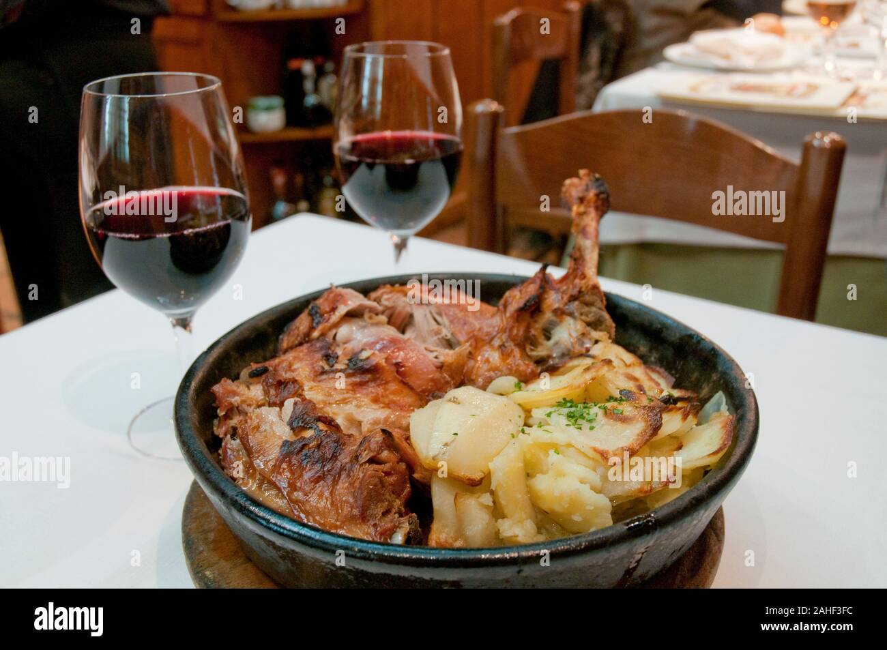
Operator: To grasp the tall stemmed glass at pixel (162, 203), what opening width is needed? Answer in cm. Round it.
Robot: 10 centimetres
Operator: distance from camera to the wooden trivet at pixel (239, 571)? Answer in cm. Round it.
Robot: 58 centimetres
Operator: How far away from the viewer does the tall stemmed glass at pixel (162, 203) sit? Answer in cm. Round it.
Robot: 70 centimetres
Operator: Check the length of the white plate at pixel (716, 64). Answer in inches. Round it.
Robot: 8 inches
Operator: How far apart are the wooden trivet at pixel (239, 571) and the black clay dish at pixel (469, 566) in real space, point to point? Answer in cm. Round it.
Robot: 14 centimetres
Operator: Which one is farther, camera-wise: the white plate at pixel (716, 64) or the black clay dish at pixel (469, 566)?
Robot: the white plate
